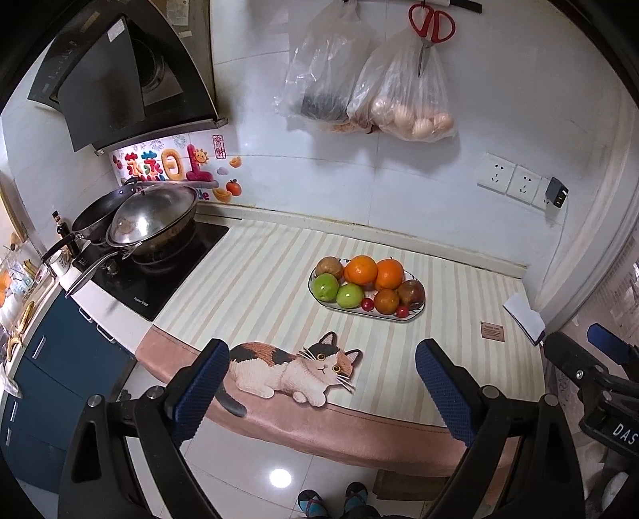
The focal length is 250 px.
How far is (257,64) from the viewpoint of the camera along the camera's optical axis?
441 mm

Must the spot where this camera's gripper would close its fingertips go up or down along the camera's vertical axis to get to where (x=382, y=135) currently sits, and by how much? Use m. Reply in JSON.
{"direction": "up", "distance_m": 0.360}

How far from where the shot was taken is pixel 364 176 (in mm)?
607

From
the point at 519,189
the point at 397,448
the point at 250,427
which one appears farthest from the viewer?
the point at 519,189

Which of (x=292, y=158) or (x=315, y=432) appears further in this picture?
(x=292, y=158)

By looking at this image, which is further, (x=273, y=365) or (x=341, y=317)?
(x=341, y=317)

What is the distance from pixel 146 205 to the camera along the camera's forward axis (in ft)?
1.760

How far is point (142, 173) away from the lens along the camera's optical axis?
819 millimetres

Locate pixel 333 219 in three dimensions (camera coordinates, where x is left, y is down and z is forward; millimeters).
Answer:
(-35, -156, 735)

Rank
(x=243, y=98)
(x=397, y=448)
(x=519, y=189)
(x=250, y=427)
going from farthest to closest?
(x=243, y=98), (x=519, y=189), (x=250, y=427), (x=397, y=448)

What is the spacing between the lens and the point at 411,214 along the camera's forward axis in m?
0.641

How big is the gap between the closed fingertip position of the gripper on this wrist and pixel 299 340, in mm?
391

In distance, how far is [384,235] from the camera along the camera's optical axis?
0.705 meters

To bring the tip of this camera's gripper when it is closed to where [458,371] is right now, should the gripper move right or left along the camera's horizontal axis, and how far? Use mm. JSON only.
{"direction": "right", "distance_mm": 56}

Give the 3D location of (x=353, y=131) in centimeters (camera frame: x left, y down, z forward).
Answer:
(-7.3, -32.2, 49.7)

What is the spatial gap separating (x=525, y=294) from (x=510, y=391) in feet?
1.159

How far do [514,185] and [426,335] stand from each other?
450 millimetres

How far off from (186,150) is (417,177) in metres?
0.752

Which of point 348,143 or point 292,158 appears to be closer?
point 348,143

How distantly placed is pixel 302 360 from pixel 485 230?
1.962ft

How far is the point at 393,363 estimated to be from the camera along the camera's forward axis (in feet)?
1.513

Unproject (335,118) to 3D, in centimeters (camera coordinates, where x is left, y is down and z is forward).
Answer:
(-2.8, -31.2, 43.1)

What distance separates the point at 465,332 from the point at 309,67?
663 millimetres

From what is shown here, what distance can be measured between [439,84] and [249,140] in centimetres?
52.4

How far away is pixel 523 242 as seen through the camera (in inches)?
21.75

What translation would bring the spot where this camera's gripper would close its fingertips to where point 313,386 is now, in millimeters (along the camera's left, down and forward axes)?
(15, 185, 301)

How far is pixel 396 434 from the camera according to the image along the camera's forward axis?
0.355m
